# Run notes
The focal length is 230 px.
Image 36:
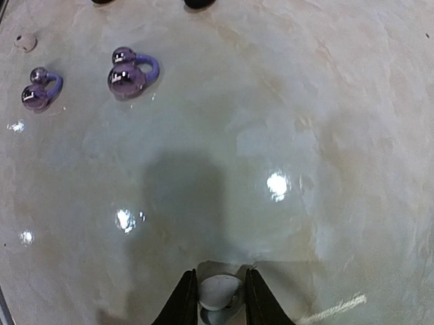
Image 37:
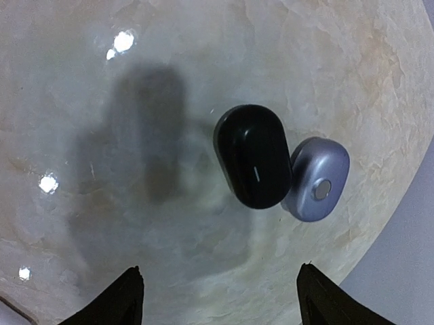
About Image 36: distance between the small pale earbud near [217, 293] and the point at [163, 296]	3.0 cm.
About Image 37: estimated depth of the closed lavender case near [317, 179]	14.3 cm.
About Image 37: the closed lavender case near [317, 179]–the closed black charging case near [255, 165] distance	5.3 cm.
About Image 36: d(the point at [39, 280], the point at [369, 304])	19.2 cm.
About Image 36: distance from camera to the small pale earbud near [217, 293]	8.7 cm.
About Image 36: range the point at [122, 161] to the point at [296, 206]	8.5 cm.
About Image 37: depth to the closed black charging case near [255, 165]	12.1 cm.
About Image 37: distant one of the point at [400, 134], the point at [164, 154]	The point at [400, 134].
